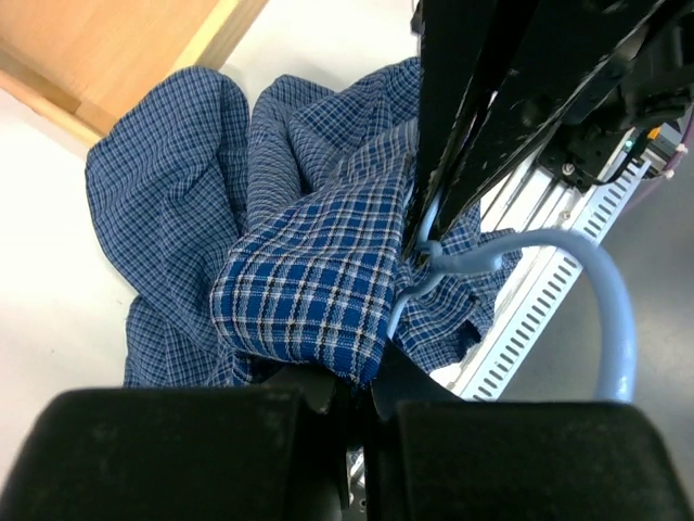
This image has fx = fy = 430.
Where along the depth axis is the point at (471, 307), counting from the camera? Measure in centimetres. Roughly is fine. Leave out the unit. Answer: 41
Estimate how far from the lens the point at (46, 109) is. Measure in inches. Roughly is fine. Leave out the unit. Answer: 16
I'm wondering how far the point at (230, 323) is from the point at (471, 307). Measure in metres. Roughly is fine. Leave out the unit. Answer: 0.34
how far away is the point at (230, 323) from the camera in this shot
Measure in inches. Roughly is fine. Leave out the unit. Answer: 4
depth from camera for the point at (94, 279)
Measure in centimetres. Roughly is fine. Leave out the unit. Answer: 45
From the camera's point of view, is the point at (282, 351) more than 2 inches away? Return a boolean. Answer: true
